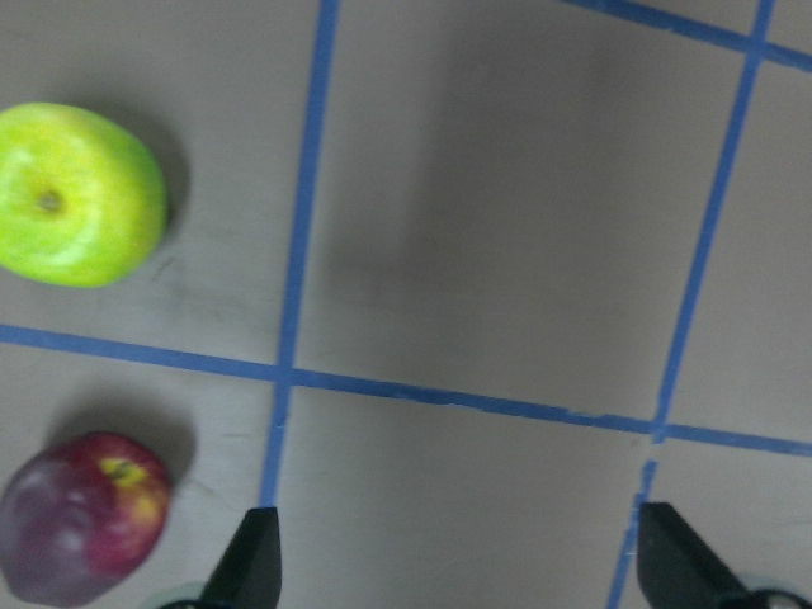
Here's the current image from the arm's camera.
Q1. Ignoring left-right and up-down, how far ahead of the fingers along the gripper's pointing direction is the lime-green round apple @ (83, 189)?
A1. roughly 0.097 m

Q2. Ignoring left-right and up-down, how far ahead of the fingers along the gripper's pointing direction is the red apple @ (85, 506)?
A2. roughly 0.106 m

Q3. lateral offset of the red apple @ (85, 506) from the gripper fingers?
A3. left by 0.163 m

Q4. teleop check: sideways distance from claw to the lime-green round apple @ (83, 189)?
A4. left by 0.150 m

